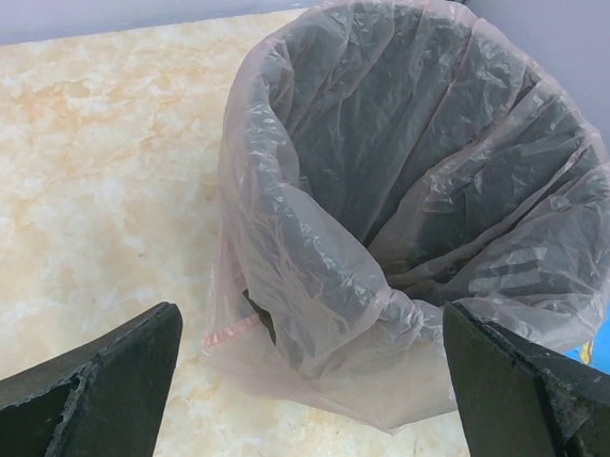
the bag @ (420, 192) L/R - right
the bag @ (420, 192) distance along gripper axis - 21.6 centimeters
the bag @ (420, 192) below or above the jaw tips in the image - above
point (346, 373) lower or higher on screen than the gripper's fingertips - lower
